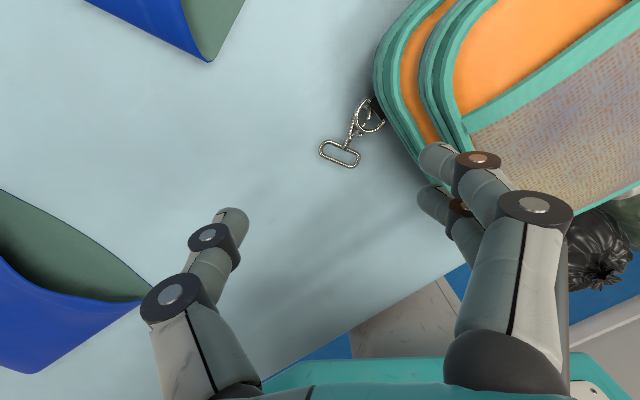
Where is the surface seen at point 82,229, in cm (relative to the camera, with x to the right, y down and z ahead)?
(-19.8, 2.5, 21.7)

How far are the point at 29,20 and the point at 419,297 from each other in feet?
1.327

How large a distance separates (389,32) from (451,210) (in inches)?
4.10

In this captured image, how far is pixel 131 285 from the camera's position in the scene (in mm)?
249

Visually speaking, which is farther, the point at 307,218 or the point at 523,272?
the point at 307,218

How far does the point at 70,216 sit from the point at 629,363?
2.420 m

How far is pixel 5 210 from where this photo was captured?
0.663 feet

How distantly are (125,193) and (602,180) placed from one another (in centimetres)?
32.2

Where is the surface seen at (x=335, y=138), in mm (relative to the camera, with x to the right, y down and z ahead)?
(12, -46, 196)

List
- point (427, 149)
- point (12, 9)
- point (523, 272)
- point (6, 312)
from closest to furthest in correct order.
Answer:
1. point (523, 272)
2. point (427, 149)
3. point (12, 9)
4. point (6, 312)

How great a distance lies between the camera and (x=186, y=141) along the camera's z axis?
0.189 m

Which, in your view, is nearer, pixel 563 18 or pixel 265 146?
pixel 563 18

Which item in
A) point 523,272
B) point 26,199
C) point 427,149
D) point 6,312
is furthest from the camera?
point 6,312

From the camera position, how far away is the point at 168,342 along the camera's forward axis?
6.7 centimetres

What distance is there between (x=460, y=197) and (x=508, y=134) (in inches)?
2.65

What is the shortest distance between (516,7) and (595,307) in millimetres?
2306

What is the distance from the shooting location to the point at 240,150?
0.195 metres

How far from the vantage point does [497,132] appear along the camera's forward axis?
0.129m

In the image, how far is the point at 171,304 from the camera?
77mm

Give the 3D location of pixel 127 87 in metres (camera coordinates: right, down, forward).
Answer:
(-0.125, -0.073, 0.169)

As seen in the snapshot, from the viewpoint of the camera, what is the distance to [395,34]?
0.452 ft

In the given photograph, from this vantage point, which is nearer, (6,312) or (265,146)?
(265,146)

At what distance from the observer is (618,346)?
1.490m
